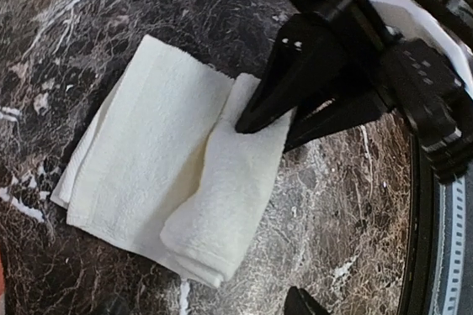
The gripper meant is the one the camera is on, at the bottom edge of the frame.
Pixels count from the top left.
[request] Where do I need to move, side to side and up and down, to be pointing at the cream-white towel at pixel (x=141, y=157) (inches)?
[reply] 1.5 to the left and 0.7 up
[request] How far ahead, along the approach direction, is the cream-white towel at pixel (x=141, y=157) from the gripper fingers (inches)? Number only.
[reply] 3.5
